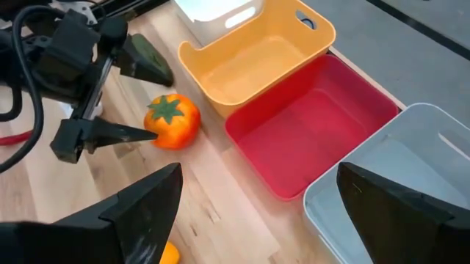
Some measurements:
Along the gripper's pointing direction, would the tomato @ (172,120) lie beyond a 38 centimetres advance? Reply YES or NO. NO
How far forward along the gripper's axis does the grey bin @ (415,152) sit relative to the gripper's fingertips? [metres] 0.19 metres
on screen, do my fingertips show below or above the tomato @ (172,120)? below
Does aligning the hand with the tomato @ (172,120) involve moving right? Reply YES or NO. NO
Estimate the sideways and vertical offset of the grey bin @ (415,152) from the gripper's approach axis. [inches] right: 9 inches, then down: 3 inches
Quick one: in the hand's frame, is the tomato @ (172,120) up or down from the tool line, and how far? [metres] down: 0.04 metres
